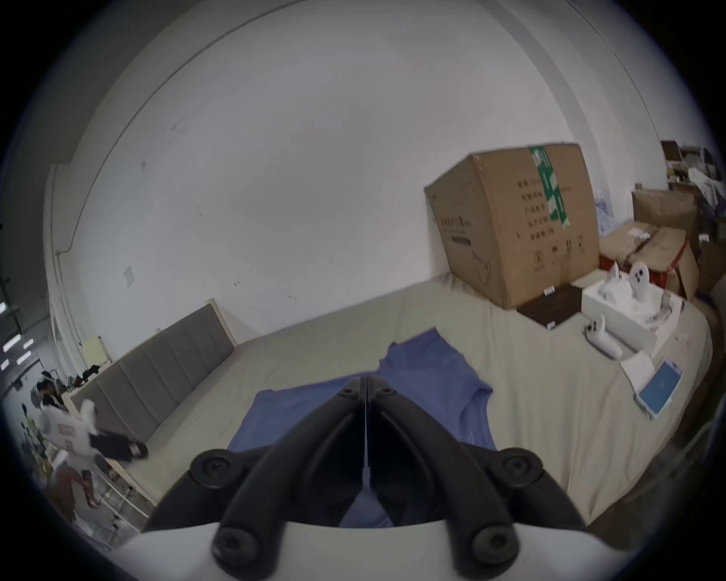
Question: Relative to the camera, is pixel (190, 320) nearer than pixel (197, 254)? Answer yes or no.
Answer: Yes.

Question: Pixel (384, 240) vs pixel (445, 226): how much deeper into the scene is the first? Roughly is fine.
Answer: Approximately 17 cm.

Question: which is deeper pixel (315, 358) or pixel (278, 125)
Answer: Pixel (278, 125).

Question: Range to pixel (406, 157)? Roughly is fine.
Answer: Approximately 100 cm.

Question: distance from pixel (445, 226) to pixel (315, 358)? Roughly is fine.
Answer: Approximately 84 cm.

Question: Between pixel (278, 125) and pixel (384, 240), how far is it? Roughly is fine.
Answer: Approximately 96 cm.

